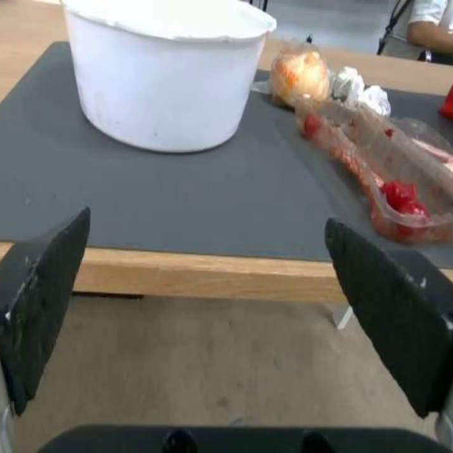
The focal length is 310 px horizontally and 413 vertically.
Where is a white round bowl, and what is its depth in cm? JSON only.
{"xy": [164, 75], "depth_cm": 27.2}
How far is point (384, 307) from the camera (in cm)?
9.7
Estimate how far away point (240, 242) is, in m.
0.250
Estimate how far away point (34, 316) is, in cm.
8.7
